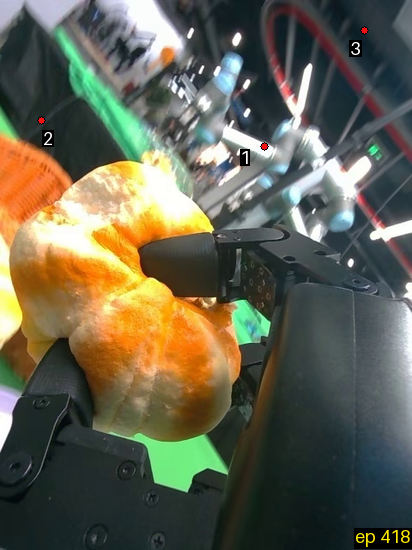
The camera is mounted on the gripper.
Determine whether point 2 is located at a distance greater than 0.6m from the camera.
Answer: yes
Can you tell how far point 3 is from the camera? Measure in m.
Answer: The camera is 3.07m from point 3.
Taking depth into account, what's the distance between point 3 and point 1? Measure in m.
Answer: 2.68m
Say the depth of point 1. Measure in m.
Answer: 1.40m.
